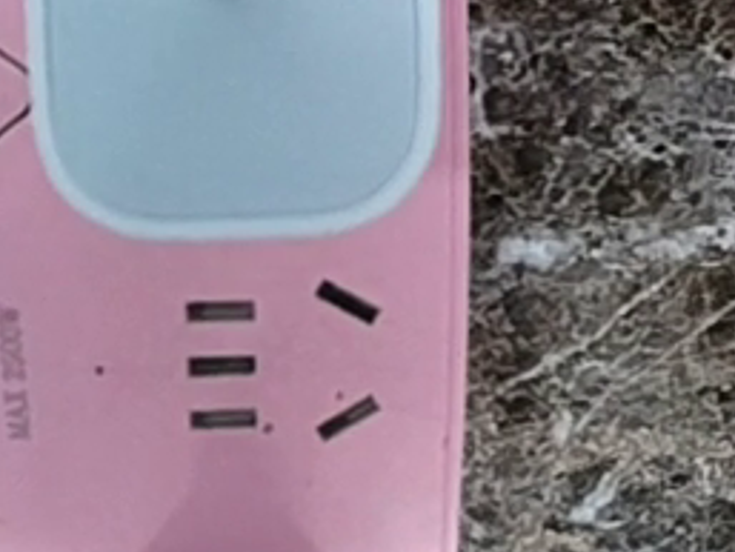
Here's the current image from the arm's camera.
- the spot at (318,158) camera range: 6.4 cm
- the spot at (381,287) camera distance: 11.1 cm
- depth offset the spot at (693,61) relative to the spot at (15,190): 3.3 cm
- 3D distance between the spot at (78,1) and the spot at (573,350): 10.1 cm
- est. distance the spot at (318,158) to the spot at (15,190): 5.1 cm
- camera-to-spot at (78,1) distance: 6.0 cm
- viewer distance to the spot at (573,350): 14.3 cm
